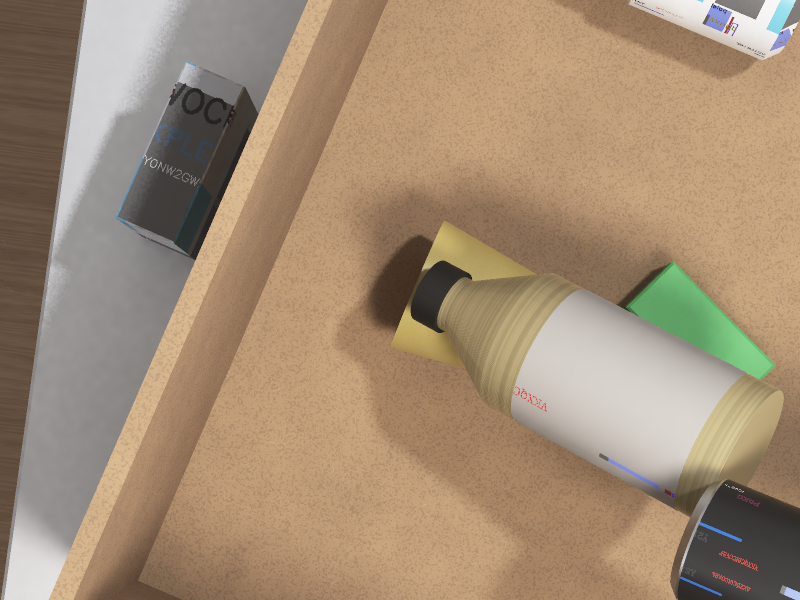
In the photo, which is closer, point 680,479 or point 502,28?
point 680,479

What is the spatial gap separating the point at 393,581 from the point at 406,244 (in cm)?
16.4

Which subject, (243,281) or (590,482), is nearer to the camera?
(243,281)

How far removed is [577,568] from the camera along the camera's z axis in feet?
3.246

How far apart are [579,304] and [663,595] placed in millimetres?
189

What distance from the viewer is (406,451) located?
3.259 ft

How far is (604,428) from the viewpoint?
0.854 metres

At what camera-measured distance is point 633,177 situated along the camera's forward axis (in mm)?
1001

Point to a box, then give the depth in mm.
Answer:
(189, 161), 910 mm

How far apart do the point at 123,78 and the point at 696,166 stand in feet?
0.934

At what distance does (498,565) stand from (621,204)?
186 mm

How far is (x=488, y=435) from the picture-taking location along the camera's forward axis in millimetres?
994

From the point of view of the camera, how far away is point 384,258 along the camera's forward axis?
3.277 feet

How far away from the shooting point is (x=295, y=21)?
1009mm

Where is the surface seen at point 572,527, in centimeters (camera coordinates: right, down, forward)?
(8.3, 11.0, 99.1)

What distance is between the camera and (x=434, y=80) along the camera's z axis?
3.295 feet

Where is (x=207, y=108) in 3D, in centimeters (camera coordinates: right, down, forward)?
(-8.6, -8.5, 91.2)

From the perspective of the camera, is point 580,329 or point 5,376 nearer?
point 580,329
